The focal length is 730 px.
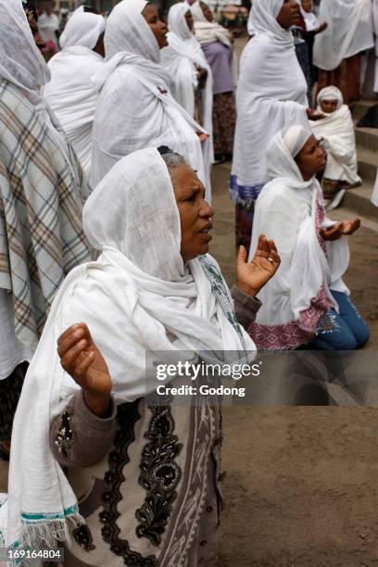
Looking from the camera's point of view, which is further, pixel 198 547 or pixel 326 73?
pixel 326 73

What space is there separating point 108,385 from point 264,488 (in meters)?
1.87

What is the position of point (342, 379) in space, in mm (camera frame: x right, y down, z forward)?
(846, 529, 4035)

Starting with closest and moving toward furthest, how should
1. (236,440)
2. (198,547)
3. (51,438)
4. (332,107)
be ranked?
(51,438)
(198,547)
(236,440)
(332,107)

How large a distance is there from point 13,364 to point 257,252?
125 cm

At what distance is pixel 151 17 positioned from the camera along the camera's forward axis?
4.47 meters

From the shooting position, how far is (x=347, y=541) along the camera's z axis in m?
2.87

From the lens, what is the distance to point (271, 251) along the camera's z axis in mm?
2223

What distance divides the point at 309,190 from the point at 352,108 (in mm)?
4503

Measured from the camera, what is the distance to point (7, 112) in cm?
276

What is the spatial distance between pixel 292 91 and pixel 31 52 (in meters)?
2.90

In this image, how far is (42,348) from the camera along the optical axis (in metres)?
1.79

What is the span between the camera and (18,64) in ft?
9.16

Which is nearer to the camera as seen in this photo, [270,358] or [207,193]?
[270,358]

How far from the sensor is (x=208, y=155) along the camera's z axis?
5500mm

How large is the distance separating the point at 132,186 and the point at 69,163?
1.27 meters

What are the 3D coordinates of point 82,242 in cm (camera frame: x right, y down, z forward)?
(-44, -17, 304)

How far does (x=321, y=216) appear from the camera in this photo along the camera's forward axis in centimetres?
418

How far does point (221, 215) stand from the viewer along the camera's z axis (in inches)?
290

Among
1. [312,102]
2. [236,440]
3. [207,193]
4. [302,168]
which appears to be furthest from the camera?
[312,102]

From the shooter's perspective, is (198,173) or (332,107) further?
(332,107)

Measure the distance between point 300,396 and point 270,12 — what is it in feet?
9.40

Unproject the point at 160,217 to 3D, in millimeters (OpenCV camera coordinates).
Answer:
(-70, -164, 1806)
